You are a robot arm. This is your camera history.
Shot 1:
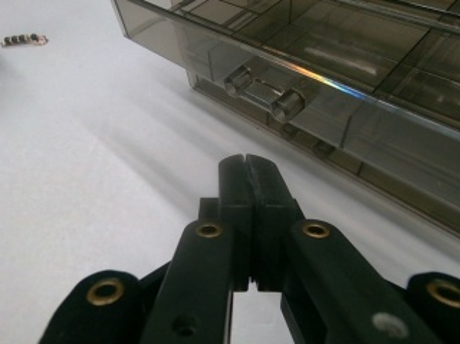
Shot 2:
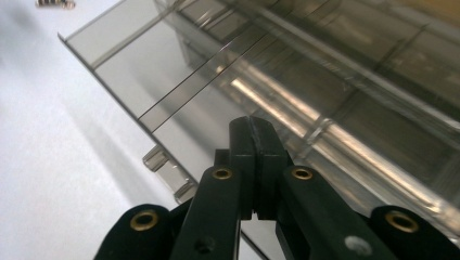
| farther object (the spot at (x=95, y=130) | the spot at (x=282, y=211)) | spot at (x=95, y=130) |
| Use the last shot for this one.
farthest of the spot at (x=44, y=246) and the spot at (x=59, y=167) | spot at (x=59, y=167) |
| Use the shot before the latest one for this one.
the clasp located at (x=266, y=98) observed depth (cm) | 12.7 |
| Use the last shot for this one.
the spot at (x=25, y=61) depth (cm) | 26.8 |
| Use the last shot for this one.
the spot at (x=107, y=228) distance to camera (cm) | 18.1 |
